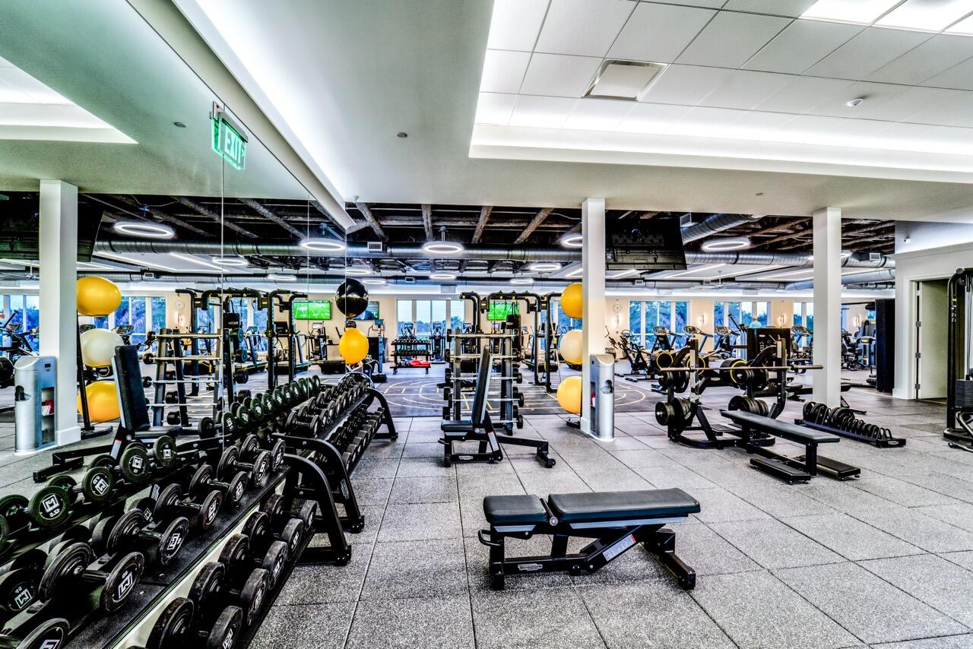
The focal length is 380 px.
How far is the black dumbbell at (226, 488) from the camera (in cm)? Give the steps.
Edges: (190, 480), (244, 491)
True size ≈ 28.3 cm
Apparent size = √((244 − 190)² + (491 − 480)²) = 55 px
Distance = focal length × true size / apparent size = 380 × 28.3 / 55 = 195.5 cm
